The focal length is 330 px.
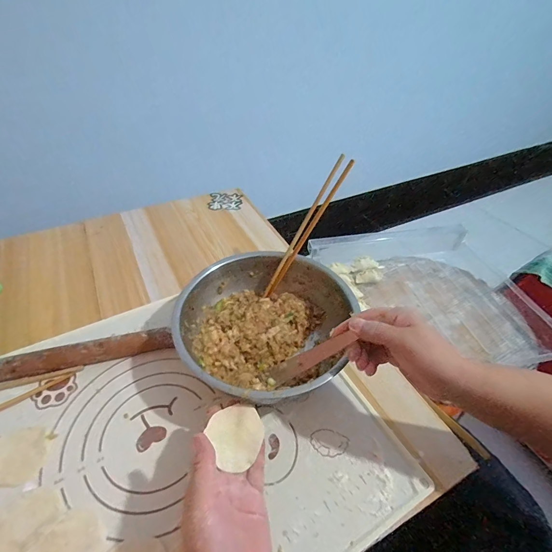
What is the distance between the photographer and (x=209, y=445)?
0.938 ft

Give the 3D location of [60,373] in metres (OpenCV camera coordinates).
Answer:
(-0.279, 0.126, 0.432)

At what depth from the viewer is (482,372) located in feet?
0.97

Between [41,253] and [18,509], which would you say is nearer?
[18,509]

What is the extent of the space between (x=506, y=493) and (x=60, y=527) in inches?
20.00

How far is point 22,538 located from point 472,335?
2.224 feet

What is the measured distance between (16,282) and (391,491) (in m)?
0.62

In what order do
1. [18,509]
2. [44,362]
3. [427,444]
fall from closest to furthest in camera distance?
[18,509] → [427,444] → [44,362]

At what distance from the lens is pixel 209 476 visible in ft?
0.87

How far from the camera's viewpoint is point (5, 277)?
1.839 feet

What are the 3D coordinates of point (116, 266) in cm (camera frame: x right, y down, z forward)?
(-28.1, -1.7, 58.8)

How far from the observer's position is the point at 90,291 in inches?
21.46

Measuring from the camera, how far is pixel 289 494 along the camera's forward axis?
0.34 meters

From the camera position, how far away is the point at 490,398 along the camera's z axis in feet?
0.95

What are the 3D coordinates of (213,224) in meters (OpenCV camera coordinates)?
(-0.131, -0.108, 0.701)

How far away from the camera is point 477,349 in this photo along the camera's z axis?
59.9 centimetres

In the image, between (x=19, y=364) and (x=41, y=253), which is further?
(x=41, y=253)

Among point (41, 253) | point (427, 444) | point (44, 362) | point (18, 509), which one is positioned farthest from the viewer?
point (41, 253)

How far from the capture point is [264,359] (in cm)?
44.3

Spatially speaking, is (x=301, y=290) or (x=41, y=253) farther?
(x=41, y=253)

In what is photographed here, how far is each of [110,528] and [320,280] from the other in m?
0.36

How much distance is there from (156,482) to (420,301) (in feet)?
1.81

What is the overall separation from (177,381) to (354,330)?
24.0 centimetres
